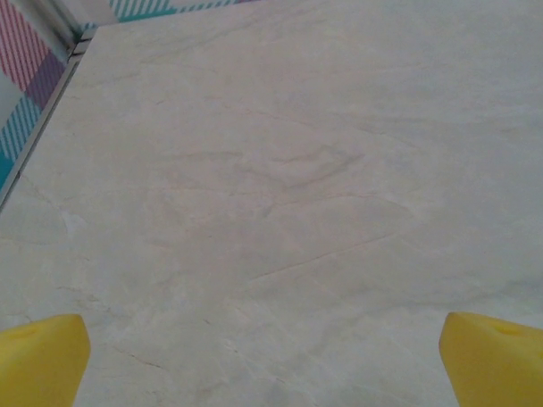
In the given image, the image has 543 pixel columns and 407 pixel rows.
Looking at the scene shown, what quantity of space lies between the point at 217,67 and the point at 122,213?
0.18 m

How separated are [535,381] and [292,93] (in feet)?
0.95

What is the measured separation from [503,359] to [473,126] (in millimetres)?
240

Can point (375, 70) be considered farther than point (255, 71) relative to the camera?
No

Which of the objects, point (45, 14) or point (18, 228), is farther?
point (45, 14)

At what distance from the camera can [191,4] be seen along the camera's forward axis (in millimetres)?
449

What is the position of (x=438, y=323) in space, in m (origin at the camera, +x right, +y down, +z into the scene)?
(0.096, 0.070, 0.205)

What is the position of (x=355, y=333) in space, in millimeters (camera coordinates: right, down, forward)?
(50, 78, 211)

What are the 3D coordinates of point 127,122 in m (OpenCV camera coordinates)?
(-0.145, -0.081, 0.347)

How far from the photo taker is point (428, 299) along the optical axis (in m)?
0.21

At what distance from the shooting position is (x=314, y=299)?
22.5cm

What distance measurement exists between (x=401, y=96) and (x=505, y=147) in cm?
8.7

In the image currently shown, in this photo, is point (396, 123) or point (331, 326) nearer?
point (331, 326)

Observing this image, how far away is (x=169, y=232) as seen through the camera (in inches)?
10.68

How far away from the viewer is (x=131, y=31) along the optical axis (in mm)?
435

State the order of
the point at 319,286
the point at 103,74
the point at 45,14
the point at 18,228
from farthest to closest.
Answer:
the point at 45,14
the point at 103,74
the point at 18,228
the point at 319,286

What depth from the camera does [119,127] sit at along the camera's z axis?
34.5 cm

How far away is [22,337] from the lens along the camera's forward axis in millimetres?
76

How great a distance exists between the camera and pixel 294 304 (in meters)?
0.23

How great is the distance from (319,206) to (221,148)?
10.5 centimetres

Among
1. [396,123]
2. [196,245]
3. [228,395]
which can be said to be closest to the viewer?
[228,395]

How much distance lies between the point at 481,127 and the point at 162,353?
0.28 metres

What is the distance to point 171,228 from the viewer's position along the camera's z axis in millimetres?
273
